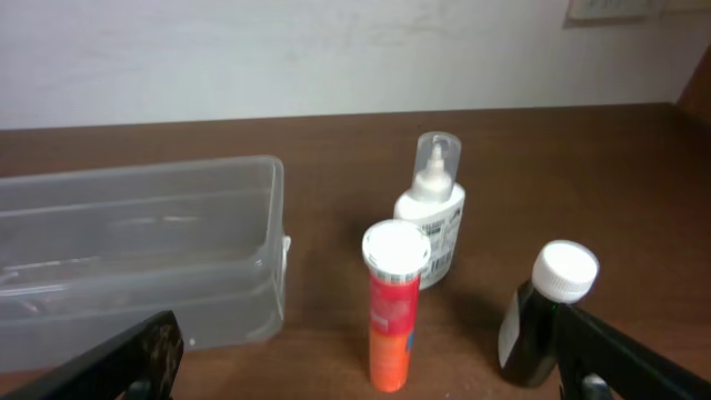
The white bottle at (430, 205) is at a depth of 270 mm.
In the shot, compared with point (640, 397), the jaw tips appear higher.
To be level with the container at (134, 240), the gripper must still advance 233 mm.
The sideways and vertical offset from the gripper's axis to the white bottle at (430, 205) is 57 mm to the right and 45 mm down.
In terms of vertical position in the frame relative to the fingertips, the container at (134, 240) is further up.
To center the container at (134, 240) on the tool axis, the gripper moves 218 mm to the left and 114 mm down.
